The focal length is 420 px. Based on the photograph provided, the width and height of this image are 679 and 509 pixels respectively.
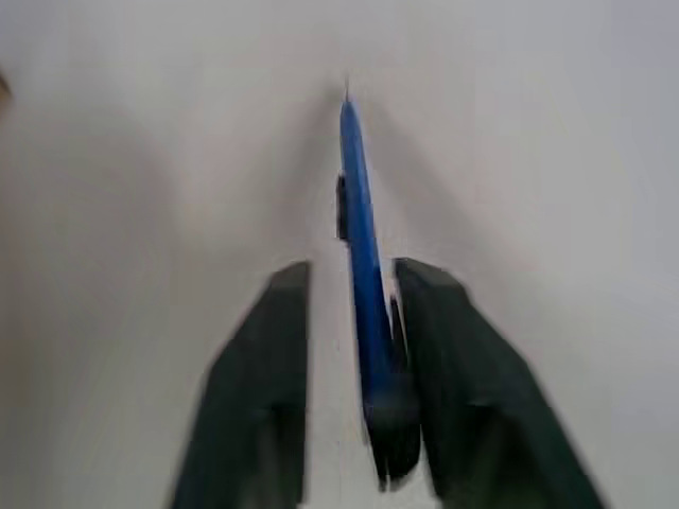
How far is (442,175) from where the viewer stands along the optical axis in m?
0.147

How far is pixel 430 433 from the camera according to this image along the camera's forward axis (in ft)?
0.220

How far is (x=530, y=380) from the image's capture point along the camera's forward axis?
6.1 centimetres

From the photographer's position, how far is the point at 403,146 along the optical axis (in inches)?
5.95

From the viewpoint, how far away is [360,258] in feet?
0.311

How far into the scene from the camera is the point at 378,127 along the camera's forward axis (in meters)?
0.154

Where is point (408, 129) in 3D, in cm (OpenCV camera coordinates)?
(3.0, -4.7, 15.4)

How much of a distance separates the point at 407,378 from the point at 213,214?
0.092 metres

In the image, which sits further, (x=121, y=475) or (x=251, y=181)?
(x=251, y=181)

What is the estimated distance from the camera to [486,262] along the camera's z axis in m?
0.132

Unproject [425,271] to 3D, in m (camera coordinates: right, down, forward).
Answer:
(0.019, 0.003, 0.082)

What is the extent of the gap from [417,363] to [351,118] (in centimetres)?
9.5

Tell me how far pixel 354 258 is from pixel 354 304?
0.039 ft

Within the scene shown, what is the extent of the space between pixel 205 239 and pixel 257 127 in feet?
0.161

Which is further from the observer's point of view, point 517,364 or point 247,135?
point 247,135

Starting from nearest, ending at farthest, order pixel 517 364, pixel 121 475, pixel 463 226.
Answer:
pixel 517 364, pixel 121 475, pixel 463 226

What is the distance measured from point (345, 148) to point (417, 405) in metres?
0.084

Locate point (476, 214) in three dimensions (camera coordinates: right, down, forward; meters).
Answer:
(0.050, -0.014, 0.140)

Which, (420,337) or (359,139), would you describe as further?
(359,139)

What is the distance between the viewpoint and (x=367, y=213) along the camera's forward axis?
4.07 inches

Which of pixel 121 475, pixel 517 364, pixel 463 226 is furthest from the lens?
pixel 463 226

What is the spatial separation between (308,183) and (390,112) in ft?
0.145

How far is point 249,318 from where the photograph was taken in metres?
0.072
